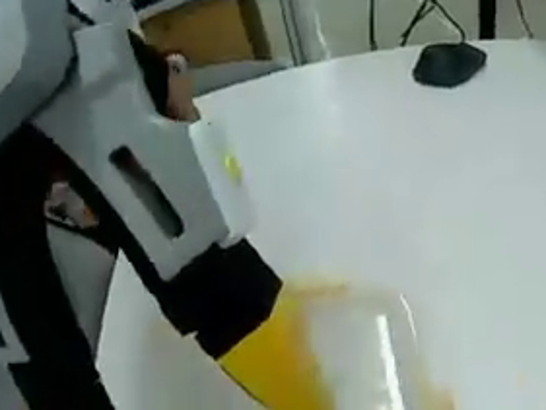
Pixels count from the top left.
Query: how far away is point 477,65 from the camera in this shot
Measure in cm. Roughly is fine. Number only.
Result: 40
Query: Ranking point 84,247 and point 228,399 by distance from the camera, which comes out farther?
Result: point 84,247
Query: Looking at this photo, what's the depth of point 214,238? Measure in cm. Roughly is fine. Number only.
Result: 10
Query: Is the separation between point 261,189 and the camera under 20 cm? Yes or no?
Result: No
